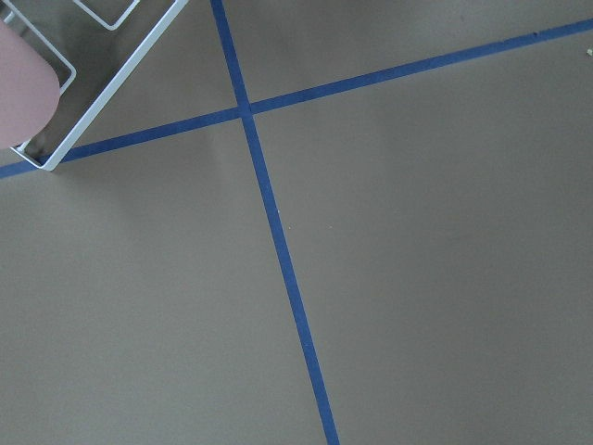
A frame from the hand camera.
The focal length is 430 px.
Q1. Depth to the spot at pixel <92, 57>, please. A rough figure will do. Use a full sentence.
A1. In this image, the depth of the spot at pixel <92, 57> is roughly 36 centimetres.

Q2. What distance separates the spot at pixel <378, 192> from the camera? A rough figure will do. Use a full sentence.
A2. From the look of it, the spot at pixel <378, 192> is 37 centimetres from the camera.

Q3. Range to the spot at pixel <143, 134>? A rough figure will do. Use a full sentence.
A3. The camera's distance to the spot at pixel <143, 134> comes out to 36 centimetres.

